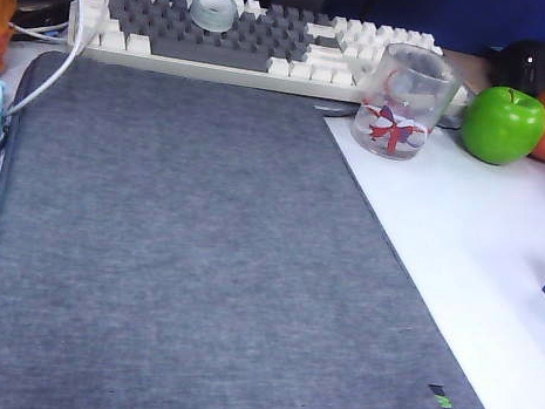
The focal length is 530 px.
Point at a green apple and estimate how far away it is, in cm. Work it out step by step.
Pixel: (505, 120)
Endpoints: (487, 161), (518, 91)
Size in the image = √((518 - 487)² + (161 - 91)²) = 77 px
Actual size ≈ 7.7 cm
Distance = focal length · actual size / size in the image = 530 · 7.7 / 77 = 53.0 cm
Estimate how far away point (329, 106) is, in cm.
56.7
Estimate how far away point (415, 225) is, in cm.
45.9
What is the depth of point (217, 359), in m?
0.274
